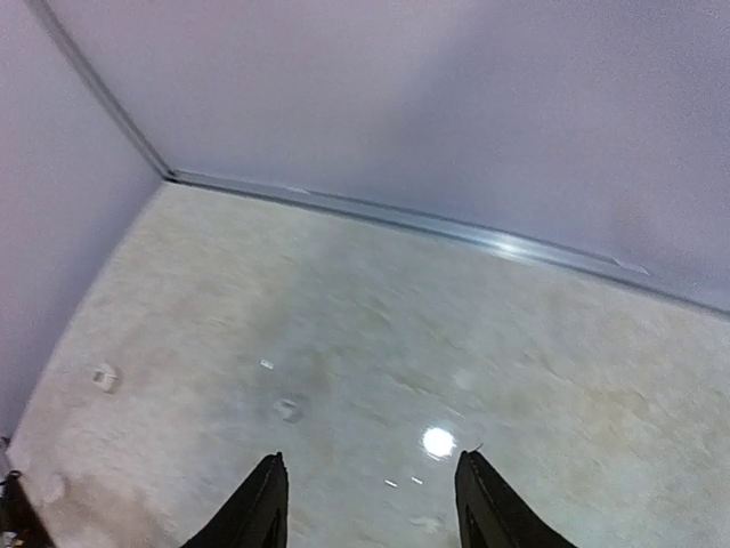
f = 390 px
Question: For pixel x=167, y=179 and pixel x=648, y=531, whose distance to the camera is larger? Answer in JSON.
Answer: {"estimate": "pixel x=167, y=179"}

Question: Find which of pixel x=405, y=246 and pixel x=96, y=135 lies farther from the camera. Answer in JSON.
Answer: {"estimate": "pixel x=96, y=135"}

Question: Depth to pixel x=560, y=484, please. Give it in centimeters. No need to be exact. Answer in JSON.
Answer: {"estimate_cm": 31}

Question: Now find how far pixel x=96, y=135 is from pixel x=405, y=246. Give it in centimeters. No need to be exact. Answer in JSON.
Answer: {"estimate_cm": 67}

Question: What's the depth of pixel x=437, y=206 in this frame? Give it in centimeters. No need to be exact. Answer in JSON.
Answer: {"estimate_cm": 52}

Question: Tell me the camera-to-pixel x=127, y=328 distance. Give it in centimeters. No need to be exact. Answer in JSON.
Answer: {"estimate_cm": 58}

